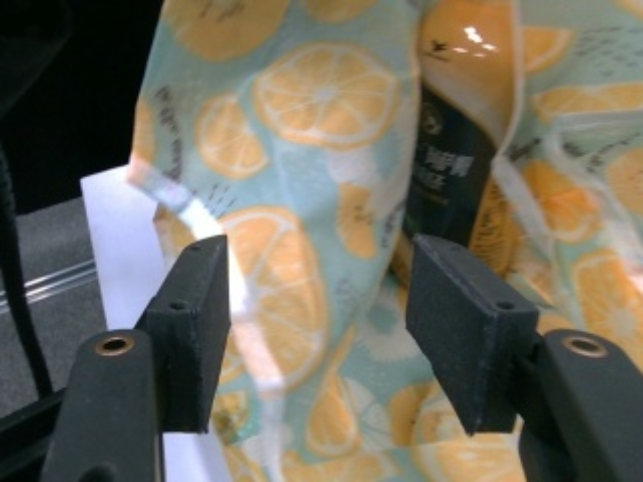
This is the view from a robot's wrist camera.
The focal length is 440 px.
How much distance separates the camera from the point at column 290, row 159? Depth: 15.4 cm.
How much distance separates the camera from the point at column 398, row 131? Depth: 15.6 cm.
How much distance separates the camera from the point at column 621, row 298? Depth: 17.8 cm.
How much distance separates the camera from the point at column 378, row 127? Depth: 15.4 cm.
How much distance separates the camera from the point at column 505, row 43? Depth: 15.3 cm.
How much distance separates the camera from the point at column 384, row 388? Depth: 18.9 cm.
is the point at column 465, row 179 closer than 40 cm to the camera Yes.
